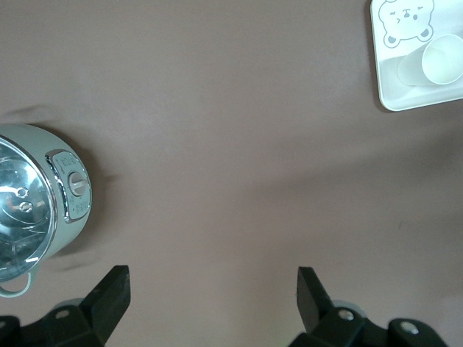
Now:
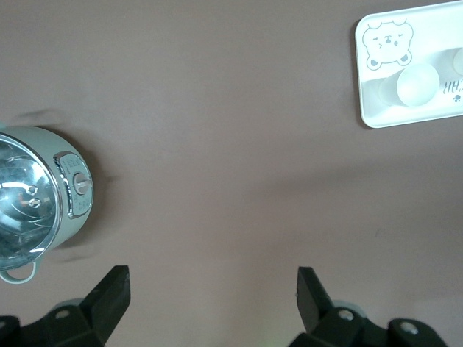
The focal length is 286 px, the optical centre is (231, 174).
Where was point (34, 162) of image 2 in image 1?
[25, 162]
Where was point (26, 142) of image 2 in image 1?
[15, 140]
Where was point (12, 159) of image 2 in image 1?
[1, 161]
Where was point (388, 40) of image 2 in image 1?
[406, 14]
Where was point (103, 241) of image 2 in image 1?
[105, 246]
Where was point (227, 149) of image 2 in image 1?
[236, 141]
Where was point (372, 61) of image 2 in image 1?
[390, 38]
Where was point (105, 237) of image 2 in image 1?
[107, 242]
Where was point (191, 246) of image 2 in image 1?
[200, 248]
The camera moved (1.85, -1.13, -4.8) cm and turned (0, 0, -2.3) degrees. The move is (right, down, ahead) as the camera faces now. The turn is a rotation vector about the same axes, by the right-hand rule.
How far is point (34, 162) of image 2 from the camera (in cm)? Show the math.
In image 1: (25, 162)
Lens distortion: small
Without the rotation = (25, 162) rotated by (0, 0, 2.3) degrees = (26, 154)
Shift in x = 26 − 34 = -8 px, too small to triangulate
Depth ≈ 53.1 cm
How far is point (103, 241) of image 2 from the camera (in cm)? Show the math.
In image 1: (105, 246)
Lens distortion: small
Without the rotation = (105, 246) rotated by (0, 0, 2.3) degrees = (102, 241)
Shift in x = 102 − 103 = -1 px, too small to triangulate
Depth ≈ 62.3 cm
